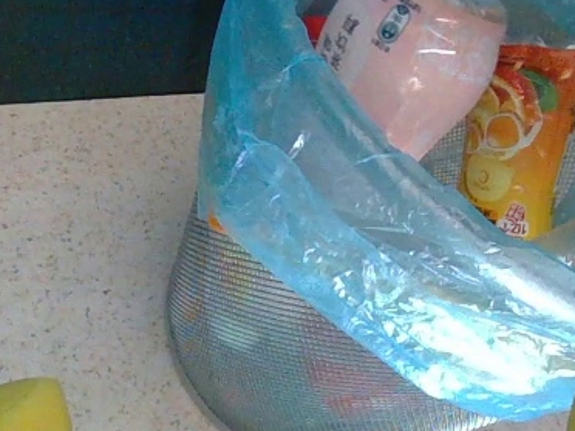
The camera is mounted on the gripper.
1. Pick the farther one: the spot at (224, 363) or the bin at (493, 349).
the spot at (224, 363)
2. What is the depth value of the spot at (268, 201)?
0.168 m
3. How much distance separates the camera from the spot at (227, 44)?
0.186 m
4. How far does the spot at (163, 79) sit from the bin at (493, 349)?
0.401 m
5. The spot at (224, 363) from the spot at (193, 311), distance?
0.033 m
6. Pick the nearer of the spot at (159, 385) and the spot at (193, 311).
the spot at (193, 311)
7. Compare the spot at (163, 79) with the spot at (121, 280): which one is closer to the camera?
the spot at (121, 280)
